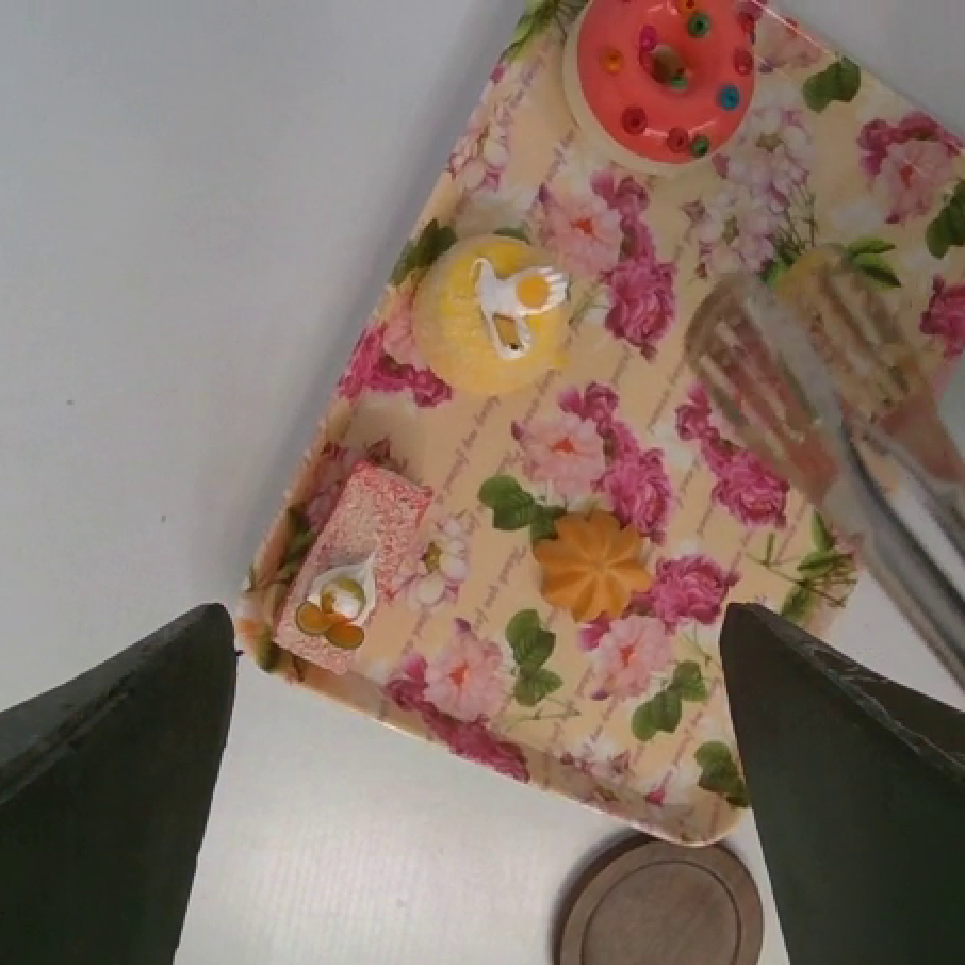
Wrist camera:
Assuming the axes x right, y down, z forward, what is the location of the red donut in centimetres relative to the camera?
[5.6, -15.6, 30.7]
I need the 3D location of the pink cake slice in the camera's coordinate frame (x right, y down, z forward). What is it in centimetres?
[-3.7, 0.3, 29.2]
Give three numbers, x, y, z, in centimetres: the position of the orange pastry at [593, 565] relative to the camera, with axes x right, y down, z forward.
[3.8, 1.8, 33.3]
